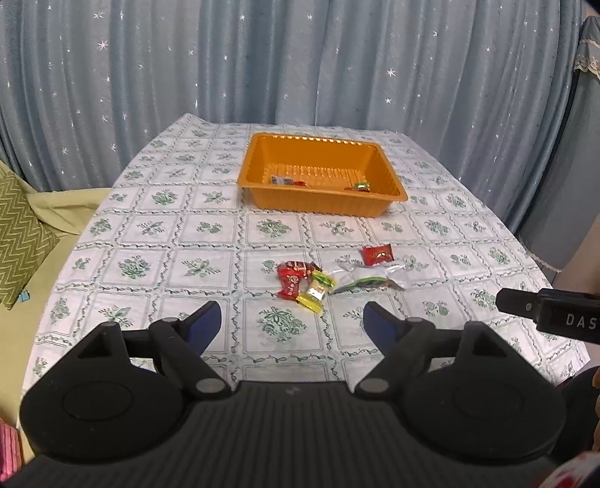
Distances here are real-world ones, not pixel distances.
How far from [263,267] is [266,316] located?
0.078 m

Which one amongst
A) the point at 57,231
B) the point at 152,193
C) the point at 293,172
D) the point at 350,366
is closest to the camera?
the point at 350,366

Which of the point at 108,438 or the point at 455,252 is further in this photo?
the point at 455,252

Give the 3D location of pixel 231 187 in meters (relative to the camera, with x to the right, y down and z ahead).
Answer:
(-0.116, -0.096, 0.518)

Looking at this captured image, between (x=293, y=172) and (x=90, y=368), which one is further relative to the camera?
(x=293, y=172)

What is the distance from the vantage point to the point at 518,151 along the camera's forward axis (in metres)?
0.994

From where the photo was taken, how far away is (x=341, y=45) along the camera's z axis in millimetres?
721

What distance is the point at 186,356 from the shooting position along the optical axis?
0.073m

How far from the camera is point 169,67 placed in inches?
27.91

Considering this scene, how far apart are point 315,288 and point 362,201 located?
187mm

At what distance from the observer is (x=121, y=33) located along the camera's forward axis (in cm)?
58.5

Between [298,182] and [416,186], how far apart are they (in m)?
0.283

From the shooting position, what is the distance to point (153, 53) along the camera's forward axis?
0.665m

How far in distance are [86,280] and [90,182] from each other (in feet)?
2.879

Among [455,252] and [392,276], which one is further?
[455,252]

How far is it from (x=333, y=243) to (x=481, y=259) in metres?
0.270

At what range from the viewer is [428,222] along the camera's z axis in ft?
1.584

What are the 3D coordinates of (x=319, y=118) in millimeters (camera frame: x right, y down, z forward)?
(89, -400, 876)

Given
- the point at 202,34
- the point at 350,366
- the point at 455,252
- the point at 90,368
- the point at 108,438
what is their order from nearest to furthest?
the point at 108,438 < the point at 90,368 < the point at 350,366 < the point at 455,252 < the point at 202,34

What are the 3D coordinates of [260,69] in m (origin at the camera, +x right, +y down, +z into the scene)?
(-0.106, -0.555, 0.801)

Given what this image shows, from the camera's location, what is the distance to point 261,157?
54.9cm

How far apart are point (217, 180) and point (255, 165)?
0.281 feet

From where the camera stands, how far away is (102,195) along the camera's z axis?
0.821m
